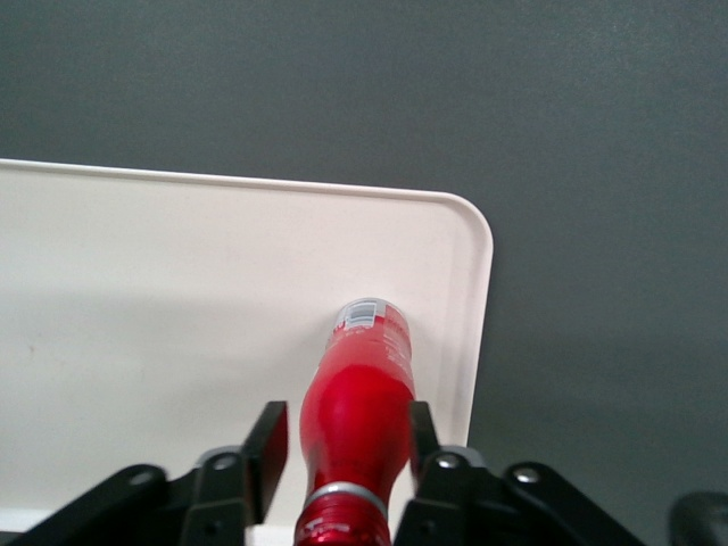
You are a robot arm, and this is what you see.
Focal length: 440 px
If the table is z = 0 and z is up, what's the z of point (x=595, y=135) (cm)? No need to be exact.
0 centimetres

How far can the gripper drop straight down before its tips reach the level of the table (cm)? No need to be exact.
14 centimetres

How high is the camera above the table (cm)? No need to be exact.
28 centimetres

